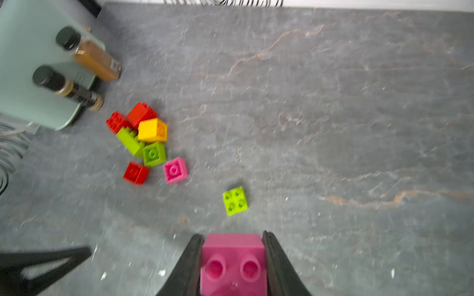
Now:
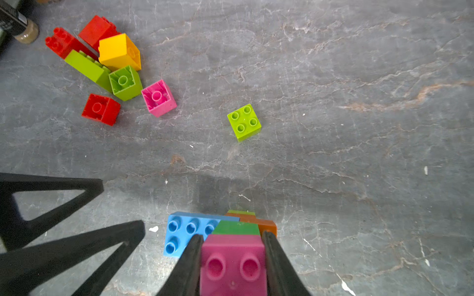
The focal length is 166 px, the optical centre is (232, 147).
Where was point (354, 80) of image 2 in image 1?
[335, 174]
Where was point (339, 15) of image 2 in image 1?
[329, 111]
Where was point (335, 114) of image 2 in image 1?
[313, 203]
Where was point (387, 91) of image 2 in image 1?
[364, 189]
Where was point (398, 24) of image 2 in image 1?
[384, 125]
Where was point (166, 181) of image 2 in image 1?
[174, 236]
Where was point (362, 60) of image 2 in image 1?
[345, 156]
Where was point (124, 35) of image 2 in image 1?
[156, 120]
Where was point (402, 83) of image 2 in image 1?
[380, 184]
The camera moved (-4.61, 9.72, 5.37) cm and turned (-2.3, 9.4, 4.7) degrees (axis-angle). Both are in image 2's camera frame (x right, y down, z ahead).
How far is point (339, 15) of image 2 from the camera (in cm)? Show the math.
Match in image 1: (329, 111)
Lens distortion: small, but non-square pixels can throw off triangulation
Depth by eye ≈ 23.6 cm
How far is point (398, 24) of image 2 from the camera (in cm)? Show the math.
Match in image 1: (384, 125)
Lens distortion: small, but non-square pixels can throw off triangulation
Depth by eye ≈ 22.4 cm
